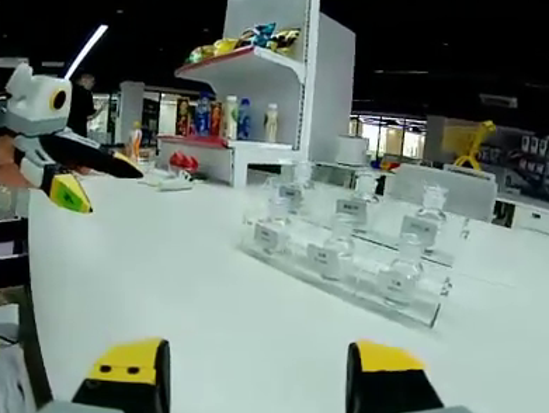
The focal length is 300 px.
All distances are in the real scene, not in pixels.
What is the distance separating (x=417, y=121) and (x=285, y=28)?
465.8 cm

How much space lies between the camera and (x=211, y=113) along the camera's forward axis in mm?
1272

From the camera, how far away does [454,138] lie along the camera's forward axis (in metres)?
2.273

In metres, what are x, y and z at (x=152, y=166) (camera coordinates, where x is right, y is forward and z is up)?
(-0.599, 1.360, 0.197)

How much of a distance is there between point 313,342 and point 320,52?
334.1cm

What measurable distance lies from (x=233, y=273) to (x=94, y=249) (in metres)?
0.236

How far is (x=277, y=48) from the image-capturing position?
116.5cm

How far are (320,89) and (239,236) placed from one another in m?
2.935

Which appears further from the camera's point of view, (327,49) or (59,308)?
(327,49)

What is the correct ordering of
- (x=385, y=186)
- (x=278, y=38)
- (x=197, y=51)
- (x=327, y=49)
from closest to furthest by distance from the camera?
(x=278, y=38) < (x=197, y=51) < (x=385, y=186) < (x=327, y=49)

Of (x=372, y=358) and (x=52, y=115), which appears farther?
(x=52, y=115)

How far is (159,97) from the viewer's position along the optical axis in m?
6.104

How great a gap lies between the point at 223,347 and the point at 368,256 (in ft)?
0.730

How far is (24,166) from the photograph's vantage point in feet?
0.709

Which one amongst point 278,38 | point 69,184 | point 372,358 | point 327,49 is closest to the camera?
point 372,358

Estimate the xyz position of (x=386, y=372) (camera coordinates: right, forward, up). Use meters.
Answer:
(0.036, 0.079, -0.053)

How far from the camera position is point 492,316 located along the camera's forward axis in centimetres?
31.1

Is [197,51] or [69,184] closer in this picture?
[69,184]

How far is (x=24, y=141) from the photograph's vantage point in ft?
0.741

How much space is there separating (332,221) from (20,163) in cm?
41.7

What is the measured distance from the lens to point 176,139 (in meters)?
1.317

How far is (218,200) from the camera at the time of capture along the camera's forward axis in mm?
865

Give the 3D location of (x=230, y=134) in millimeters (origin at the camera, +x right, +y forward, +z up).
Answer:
(-170, 1133, 285)
